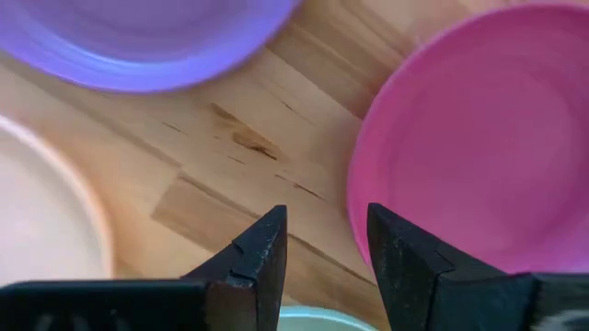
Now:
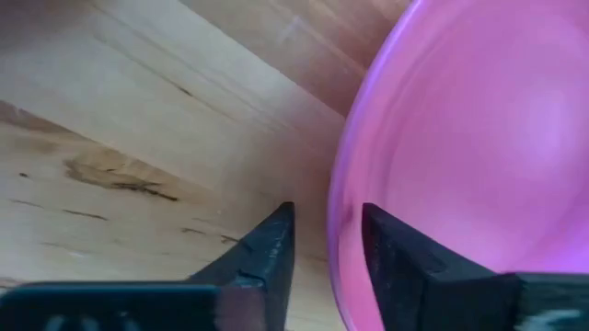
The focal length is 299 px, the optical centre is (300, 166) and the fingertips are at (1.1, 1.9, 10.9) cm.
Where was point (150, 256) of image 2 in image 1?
[258, 187]
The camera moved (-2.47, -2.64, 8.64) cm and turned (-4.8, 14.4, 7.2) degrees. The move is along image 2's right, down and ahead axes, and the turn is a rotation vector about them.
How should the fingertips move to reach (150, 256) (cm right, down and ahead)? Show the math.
Same point in image 1: (258, 187)
Lens distortion: small
Corrected for the turn = (258, 187) rotated by (4.8, -14.4, -7.2) degrees = (179, 173)
Parallax in y = 173 - 256 = -83 px
Pixels from centre = 173 - 166 = 7 px
Depth = (focal length * move down - pixels from centre * move ahead) / parallax = (299 * (-2.64) - 7 * 8.64) / (-83) = (-789.36 - 60.48) / (-83) = -849.84 / (-83) = 10.2 cm
Right of the camera = (x - centre x) * depth / focal length = (150 - 300) * 10.2 / 299 = -5.1 cm
Down from the camera = (y - centre y) * depth / focal length = (256 - 166) * 10.2 / 299 = 3.1 cm
From the fingertips = (right, down, depth) - fingertips = (-5.1, 3.1, 10.2) - (1.1, 1.9, 10.9) = (-6.2, 1.2, -0.7) cm
If I closed now, would that point be between the fingertips? no
